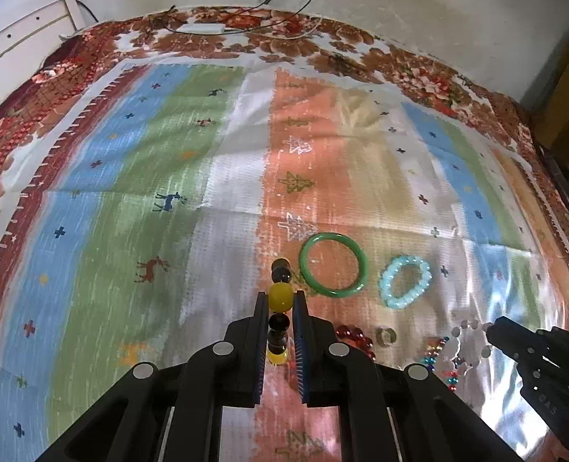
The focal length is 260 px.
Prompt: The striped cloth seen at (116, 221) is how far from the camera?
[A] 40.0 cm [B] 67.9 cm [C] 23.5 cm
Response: C

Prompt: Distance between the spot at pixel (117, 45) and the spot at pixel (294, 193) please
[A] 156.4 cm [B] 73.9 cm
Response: B

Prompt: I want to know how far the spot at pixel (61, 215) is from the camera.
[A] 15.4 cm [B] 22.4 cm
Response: B

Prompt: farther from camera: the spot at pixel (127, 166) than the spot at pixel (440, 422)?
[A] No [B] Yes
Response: B

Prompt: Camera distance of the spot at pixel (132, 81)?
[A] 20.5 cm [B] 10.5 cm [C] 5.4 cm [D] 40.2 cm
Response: D

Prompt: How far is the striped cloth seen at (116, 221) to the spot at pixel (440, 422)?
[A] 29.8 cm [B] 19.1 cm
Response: A

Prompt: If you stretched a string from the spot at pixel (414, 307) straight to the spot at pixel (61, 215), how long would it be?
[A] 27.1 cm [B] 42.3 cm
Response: B

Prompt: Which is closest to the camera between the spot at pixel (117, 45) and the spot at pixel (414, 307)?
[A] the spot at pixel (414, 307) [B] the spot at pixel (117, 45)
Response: A

